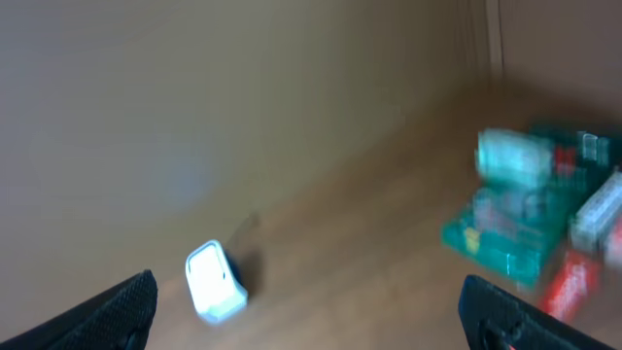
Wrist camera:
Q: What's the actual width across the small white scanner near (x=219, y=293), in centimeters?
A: 9.1 centimeters
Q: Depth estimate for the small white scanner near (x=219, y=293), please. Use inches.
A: 23.5 inches
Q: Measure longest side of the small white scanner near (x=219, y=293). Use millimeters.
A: 146 millimeters
